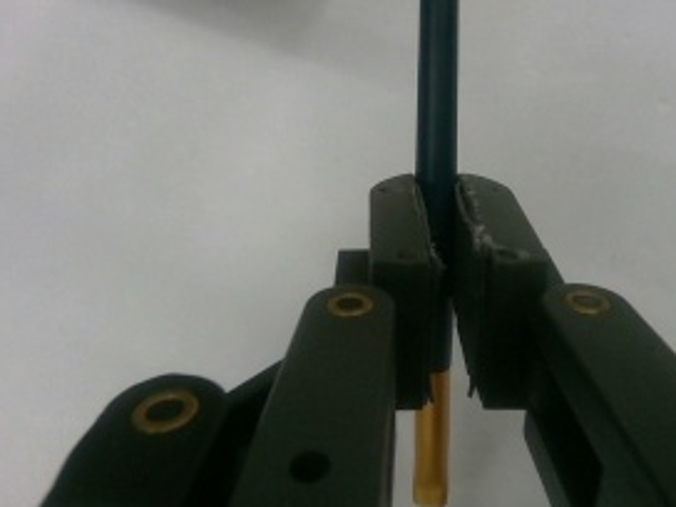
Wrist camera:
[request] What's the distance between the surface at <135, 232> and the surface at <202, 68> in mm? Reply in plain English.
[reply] A straight line from the surface at <135, 232> to the surface at <202, 68> would be 53 millimeters long.
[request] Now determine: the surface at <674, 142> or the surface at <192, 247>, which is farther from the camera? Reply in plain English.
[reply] Of the pair the surface at <674, 142> and the surface at <192, 247>, the one farther out is the surface at <192, 247>.
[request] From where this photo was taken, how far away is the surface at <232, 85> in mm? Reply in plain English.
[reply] The surface at <232, 85> is at a depth of 164 millimeters.
